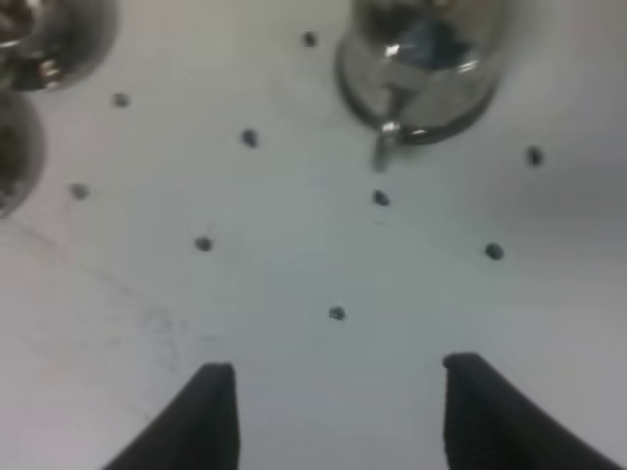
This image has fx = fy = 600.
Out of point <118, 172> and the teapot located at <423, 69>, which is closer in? The teapot located at <423, 69>.
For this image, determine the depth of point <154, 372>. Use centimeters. Somewhere near 34.9 centimetres.
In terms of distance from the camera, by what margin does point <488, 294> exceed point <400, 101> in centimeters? The gap is 4.9 centimetres.
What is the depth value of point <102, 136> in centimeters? Roughly 36.9 centimetres.
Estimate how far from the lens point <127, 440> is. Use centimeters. Maybe 34.6 centimetres.
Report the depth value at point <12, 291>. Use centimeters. 36.1 centimetres, roughly.
